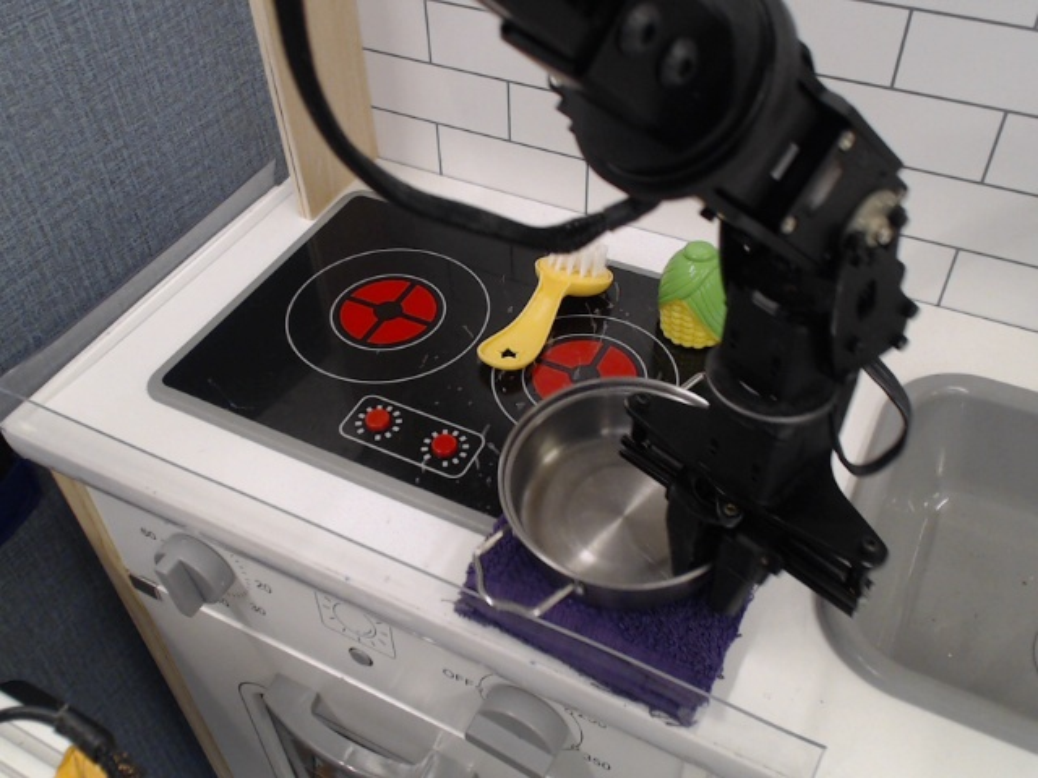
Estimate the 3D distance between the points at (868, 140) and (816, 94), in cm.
2.0
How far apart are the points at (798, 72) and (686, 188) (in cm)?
2.9
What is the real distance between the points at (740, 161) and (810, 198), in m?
0.044
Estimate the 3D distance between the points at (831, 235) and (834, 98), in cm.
3.6
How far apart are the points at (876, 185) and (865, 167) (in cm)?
0.9
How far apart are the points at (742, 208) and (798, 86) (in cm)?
3.9
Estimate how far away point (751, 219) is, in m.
0.222
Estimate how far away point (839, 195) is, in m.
0.230
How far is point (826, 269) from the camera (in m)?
0.249
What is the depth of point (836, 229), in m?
0.237
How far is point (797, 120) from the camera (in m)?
0.213
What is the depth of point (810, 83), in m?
0.211
